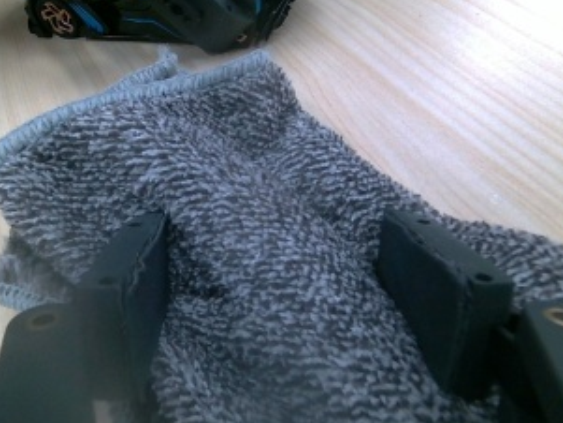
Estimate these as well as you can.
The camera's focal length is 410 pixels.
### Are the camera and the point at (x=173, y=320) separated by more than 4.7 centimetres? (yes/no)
Yes.

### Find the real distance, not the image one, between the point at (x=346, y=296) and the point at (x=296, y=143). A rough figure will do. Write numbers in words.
Five centimetres.

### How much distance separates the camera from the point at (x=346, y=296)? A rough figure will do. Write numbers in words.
Nine centimetres.

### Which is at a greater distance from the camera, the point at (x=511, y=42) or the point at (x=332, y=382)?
The point at (x=511, y=42).

